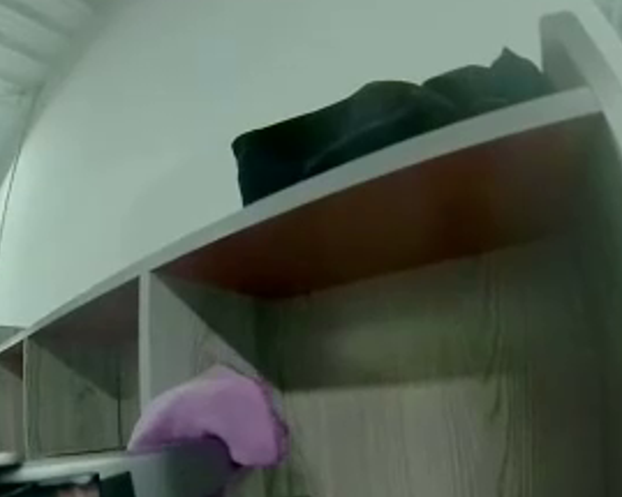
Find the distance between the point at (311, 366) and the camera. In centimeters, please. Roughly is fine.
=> 28 centimeters
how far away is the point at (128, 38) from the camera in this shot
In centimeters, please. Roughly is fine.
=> 87 centimeters
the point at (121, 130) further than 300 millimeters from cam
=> Yes
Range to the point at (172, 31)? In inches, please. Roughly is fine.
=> 27 inches
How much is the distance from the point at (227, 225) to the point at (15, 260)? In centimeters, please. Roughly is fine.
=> 132 centimeters
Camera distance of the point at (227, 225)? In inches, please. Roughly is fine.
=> 7 inches
